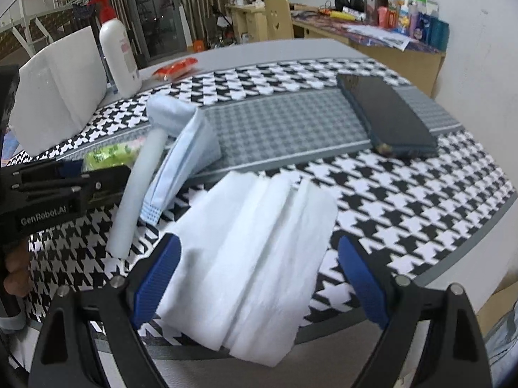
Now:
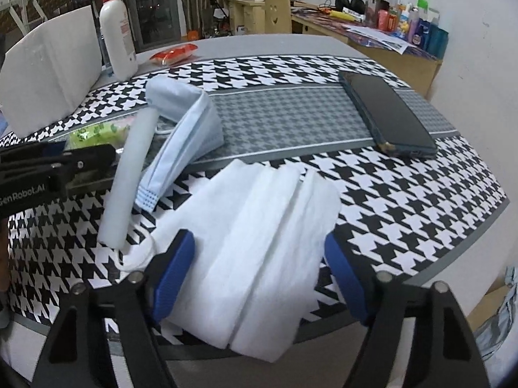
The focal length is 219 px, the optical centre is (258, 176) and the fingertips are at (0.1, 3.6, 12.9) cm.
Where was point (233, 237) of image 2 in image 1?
[227, 247]
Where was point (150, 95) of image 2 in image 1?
[150, 113]
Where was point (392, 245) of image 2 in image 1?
[387, 250]
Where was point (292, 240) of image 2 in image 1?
[287, 248]
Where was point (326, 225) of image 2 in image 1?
[323, 233]
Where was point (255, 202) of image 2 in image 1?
[248, 213]
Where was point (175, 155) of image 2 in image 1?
[175, 171]
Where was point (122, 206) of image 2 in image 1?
[128, 220]
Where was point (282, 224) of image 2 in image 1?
[274, 233]
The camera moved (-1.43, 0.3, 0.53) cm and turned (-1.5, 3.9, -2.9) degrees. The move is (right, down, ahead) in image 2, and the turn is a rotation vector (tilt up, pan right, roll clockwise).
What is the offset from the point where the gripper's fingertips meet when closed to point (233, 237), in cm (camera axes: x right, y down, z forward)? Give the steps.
In image 1: (227, 247)
Lens distortion: small
Without the rotation = (227, 247) rotated by (1.5, -3.9, 2.9) degrees = (208, 240)
Disparity in x = 208 - 233 = -25 px
Pixels from centre = 208 - 258 = -50 px
Depth = (focal length * move right - pixels from centre * move ahead) / disparity = (219 * (-1.43) - (-50) * 0.53) / (-25) = (-313.17 - (-26.5)) / (-25) = -286.67 / (-25) = 11.5 cm
Right of the camera ~ -1.4 cm
Down from the camera ~ 3.3 cm
Offset = (right, down, depth) - fingertips = (-1.4, 3.3, 11.5) - (0.1, 3.6, 12.9) = (-1.5, -0.3, -1.4) cm
Between the fingers? yes
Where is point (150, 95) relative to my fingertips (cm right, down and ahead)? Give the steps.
In image 1: (150, 113)
Lens distortion: too large to triangulate
Depth ~ 17.7 cm
Right of the camera ~ -10.2 cm
Down from the camera ~ -7.6 cm
Offset = (right, down, depth) - fingertips = (-10.2, -7.6, 17.7) - (0.1, 3.6, 12.9) = (-10.3, -11.2, 4.8) cm
Between the fingers? no
